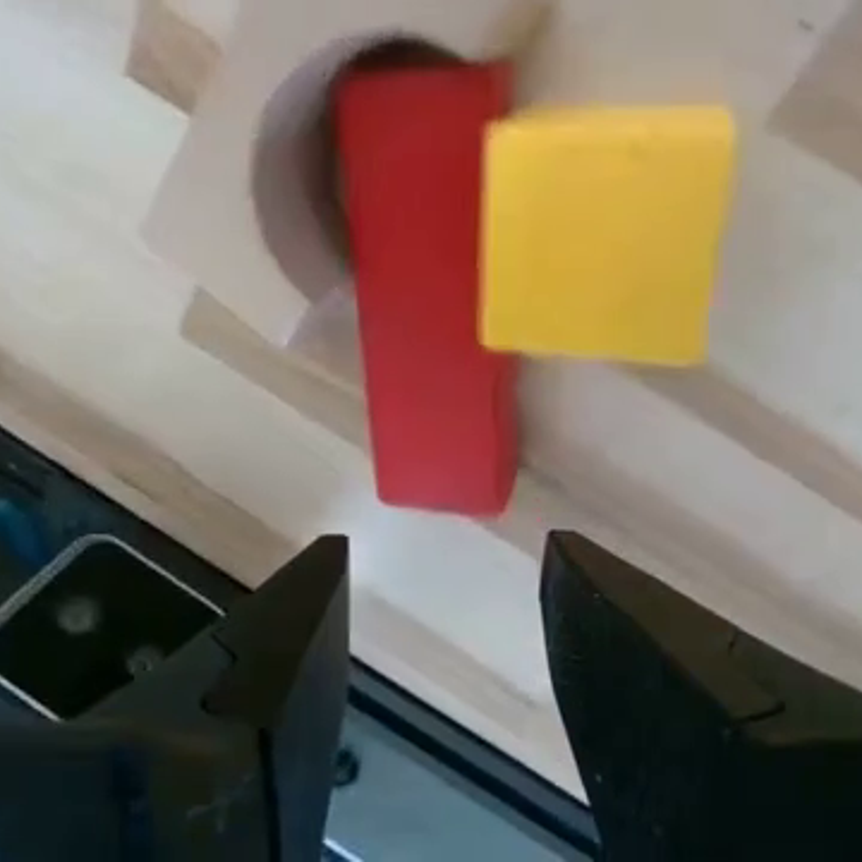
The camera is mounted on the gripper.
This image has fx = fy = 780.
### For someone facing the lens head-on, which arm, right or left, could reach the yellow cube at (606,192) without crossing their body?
left

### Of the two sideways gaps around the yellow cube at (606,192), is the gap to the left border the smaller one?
no

